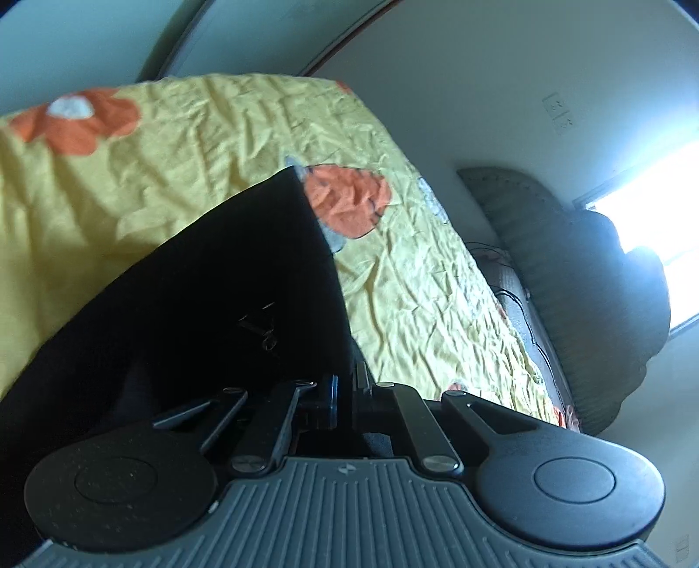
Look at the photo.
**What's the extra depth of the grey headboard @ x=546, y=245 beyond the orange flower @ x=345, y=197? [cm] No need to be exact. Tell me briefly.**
The gap is 90 cm.

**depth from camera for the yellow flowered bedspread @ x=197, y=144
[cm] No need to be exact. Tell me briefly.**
Roughly 20 cm from the viewpoint.

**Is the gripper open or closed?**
Closed, or nearly so

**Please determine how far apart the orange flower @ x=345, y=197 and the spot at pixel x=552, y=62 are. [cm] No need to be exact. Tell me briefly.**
About 128 cm, straight-line.

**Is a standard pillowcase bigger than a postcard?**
Yes, much bigger

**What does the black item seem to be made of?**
It seems to be made of soft fabric.

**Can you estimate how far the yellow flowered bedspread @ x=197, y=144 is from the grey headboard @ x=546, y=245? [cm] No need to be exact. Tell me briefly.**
Close to 144 cm.

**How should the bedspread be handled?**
Pinch gently and avoid snagging it

